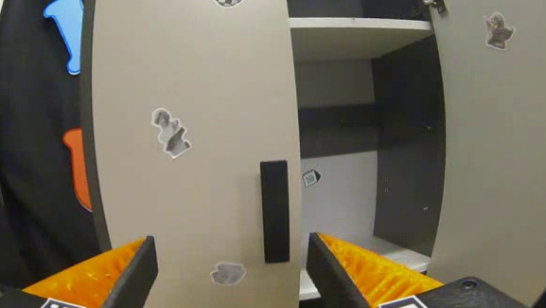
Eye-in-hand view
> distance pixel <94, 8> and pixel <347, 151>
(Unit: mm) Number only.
551
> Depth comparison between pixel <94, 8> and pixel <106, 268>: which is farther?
pixel <94, 8>
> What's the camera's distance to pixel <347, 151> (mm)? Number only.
633
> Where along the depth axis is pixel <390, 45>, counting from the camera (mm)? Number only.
447
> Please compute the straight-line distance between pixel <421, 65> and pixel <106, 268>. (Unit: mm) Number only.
476
